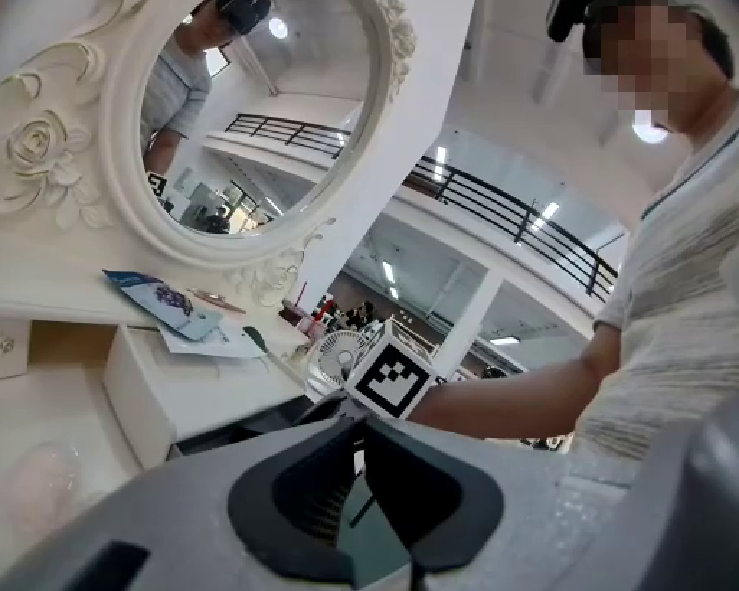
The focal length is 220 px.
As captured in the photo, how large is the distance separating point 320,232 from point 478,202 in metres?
3.289

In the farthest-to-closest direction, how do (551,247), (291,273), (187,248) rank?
1. (551,247)
2. (291,273)
3. (187,248)

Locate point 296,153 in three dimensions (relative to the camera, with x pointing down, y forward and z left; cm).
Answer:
(-248.9, 334.6, 125.1)

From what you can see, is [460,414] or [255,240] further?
[255,240]

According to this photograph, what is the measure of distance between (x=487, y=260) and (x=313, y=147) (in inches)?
139.14

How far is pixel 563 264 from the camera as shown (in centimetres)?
280.3

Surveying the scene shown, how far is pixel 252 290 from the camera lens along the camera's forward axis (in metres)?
0.475

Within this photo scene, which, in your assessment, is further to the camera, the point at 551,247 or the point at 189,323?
the point at 551,247

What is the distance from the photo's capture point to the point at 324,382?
54.2 cm

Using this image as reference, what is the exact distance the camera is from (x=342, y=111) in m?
3.446

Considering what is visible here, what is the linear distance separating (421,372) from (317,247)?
519 millimetres

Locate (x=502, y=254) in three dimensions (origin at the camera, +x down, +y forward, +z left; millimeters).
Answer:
(-544, 2564, -1700)

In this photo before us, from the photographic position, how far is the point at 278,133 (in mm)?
3737

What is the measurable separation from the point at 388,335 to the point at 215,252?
334 millimetres

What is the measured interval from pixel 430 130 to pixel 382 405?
1.152 meters

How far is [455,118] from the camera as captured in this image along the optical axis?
327.9 cm

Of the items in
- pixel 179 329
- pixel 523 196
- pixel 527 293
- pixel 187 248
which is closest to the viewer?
pixel 179 329

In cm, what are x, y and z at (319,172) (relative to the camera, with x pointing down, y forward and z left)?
(-201.1, 326.1, 80.2)

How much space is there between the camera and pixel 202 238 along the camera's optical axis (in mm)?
308

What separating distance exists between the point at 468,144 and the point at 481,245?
2.243 meters

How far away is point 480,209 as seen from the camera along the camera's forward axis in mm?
3039

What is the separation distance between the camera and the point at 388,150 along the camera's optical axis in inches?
25.34

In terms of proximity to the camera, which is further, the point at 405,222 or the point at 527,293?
the point at 405,222
